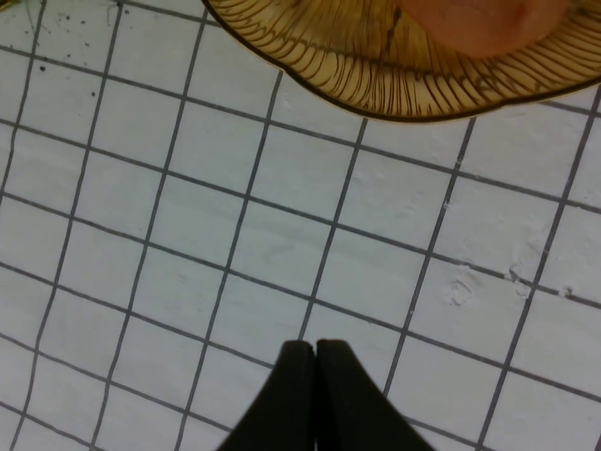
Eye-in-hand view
From the lens, point (39, 178) is about 0.326 m away.
Point (71, 226) and point (39, 178) are 0.034 m apart.
Point (111, 320) lies at roughly 0.317 m from the camera.
Between point (250, 147) and point (363, 378), the more distant from the lens is point (250, 147).
Measured point to point, point (363, 378) and point (227, 285) are 0.209 m apart.
In this image, the depth of point (578, 67) is roughly 0.229 m.
